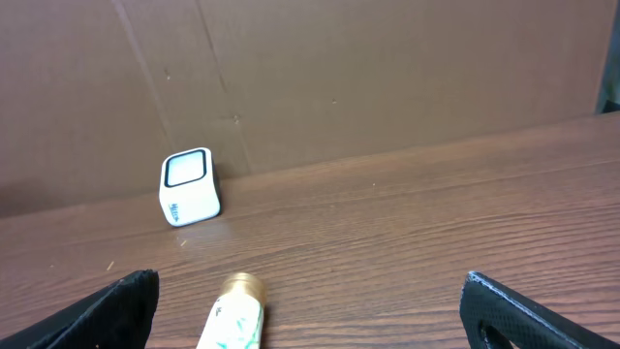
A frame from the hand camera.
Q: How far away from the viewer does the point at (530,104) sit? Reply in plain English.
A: The range from the camera to the point at (530,104) is 58.9 cm.
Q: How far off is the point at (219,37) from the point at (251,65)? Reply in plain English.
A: The segment joining the point at (251,65) and the point at (219,37) has a length of 7.2 cm.
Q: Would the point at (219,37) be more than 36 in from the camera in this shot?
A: No.
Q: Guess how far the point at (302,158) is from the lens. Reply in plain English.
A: The point at (302,158) is at a depth of 65.3 cm.
